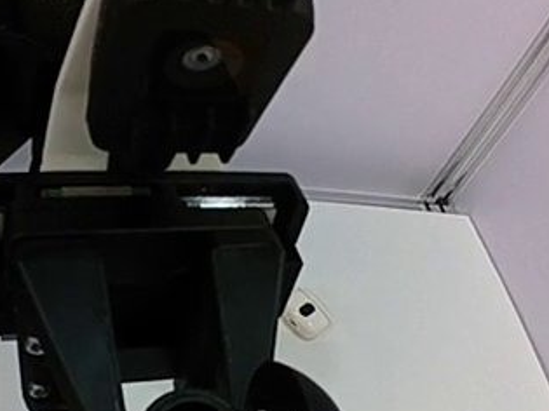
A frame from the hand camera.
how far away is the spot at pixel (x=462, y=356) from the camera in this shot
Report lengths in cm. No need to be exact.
Roughly 68 centimetres.
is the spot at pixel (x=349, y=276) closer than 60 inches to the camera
Yes.
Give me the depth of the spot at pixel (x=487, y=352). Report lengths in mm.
Roughly 698 millimetres.
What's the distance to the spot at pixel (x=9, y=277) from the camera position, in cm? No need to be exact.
Roughly 13 centimetres.
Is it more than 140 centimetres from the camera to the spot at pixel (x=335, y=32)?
No.
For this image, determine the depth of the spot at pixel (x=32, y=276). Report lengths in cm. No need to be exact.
Roughly 13 centimetres.
